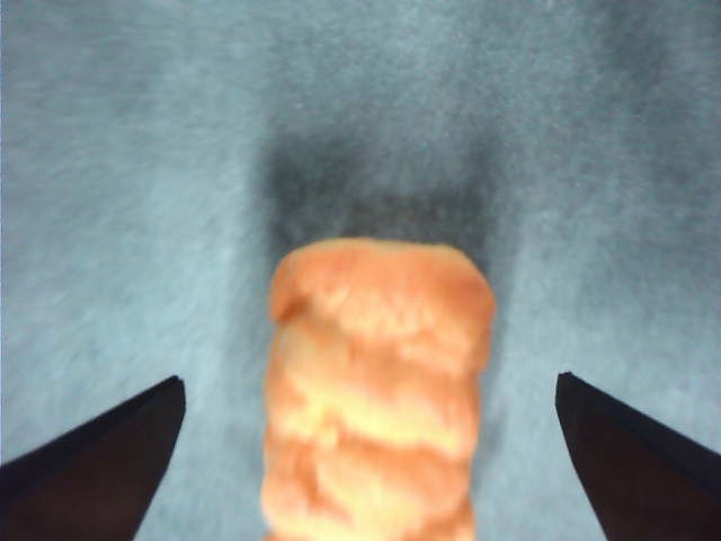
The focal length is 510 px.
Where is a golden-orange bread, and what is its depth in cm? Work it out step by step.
Pixel: (381, 346)
Edge pixels: (265, 387), (479, 398)
Size in the image = √((479 − 265)² + (398 − 387)²) = 214 px
Physical size ≈ 5.4 cm
Distance from the camera = focal length × physical size / size in the image = 510 × 5.4 / 214 = 12.9 cm
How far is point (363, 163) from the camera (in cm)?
15.1
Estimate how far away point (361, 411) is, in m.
0.12
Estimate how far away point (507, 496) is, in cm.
16.5
